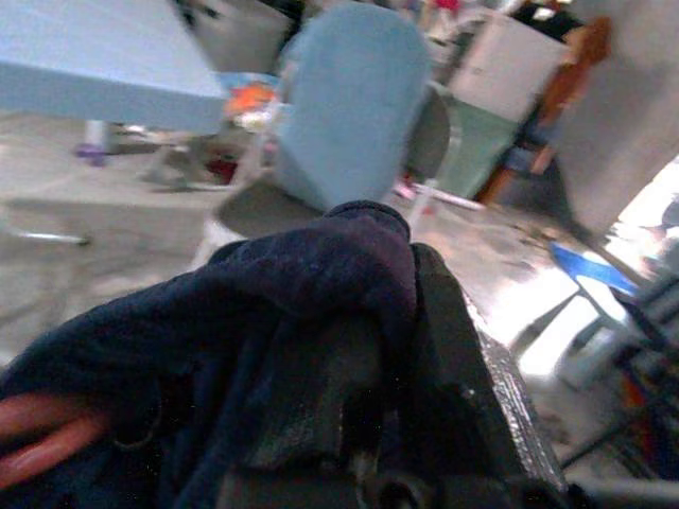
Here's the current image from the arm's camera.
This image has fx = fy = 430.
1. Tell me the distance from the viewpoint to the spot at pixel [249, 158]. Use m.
1.042 meters.
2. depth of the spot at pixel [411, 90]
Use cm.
95.2 centimeters.
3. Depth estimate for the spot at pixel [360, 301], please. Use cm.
6.3 centimeters.
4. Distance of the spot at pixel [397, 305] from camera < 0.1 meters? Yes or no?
Yes.
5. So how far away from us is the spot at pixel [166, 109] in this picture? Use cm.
43.8 centimeters.
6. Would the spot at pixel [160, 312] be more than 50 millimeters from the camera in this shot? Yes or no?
Yes.
